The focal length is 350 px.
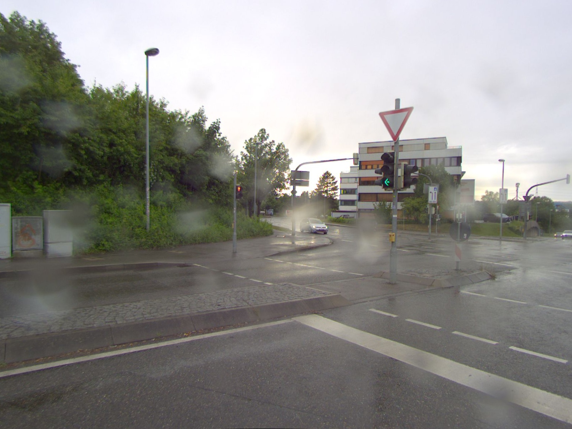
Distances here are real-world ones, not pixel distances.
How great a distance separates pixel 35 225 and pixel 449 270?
12386 mm

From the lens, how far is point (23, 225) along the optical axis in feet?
33.2

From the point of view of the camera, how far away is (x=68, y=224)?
1112 centimetres

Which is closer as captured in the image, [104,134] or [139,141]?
[104,134]

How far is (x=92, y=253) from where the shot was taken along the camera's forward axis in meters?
12.0

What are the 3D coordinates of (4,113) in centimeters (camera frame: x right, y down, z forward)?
(-1011, -349, 1211)

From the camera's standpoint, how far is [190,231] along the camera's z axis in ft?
56.5

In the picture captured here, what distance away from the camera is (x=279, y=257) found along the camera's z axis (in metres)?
13.1

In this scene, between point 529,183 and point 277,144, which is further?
point 277,144

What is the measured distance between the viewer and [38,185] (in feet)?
41.8

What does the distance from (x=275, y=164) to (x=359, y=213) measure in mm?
30321

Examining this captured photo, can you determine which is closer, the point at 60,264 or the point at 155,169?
the point at 60,264

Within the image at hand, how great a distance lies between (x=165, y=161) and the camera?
62.6 ft

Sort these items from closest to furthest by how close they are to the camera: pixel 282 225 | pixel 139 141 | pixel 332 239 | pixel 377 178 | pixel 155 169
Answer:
pixel 377 178
pixel 139 141
pixel 155 169
pixel 332 239
pixel 282 225

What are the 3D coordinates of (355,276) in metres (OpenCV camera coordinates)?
(1.76, 1.51, 9.02)

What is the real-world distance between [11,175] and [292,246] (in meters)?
12.1

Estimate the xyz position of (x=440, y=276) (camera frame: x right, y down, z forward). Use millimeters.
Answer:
(3699, 1429, 8643)

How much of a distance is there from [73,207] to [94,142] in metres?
2.99

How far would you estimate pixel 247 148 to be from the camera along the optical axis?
5004 cm

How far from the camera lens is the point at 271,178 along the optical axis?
4578cm

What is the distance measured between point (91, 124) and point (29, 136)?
2.60 m

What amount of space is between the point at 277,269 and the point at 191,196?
49.3 feet

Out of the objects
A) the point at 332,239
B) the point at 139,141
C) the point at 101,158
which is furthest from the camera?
the point at 332,239
